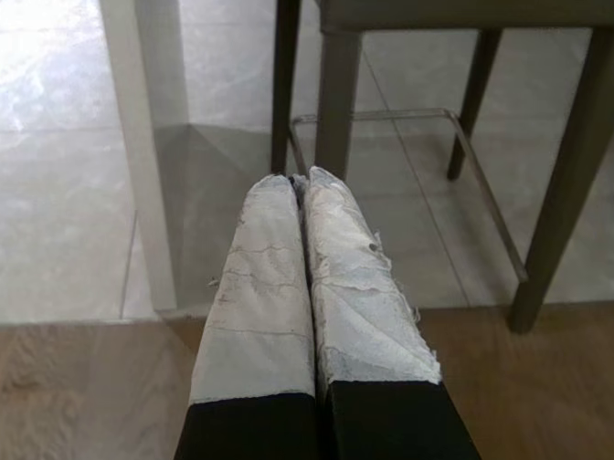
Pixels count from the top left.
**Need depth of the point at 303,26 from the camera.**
Roughly 191.1 centimetres from the viewpoint.

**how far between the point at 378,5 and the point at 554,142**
roughly 99.9 centimetres

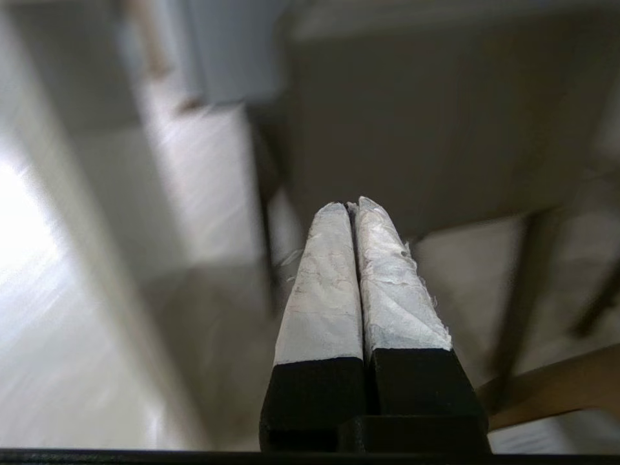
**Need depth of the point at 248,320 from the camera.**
Roughly 110.0 centimetres from the viewpoint.

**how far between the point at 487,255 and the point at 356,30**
roughly 106.7 centimetres

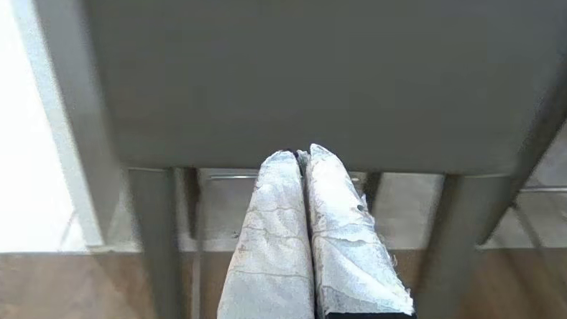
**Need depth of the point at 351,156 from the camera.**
Roughly 42.7 centimetres from the viewpoint.

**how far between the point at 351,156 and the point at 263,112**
roughly 9.2 centimetres

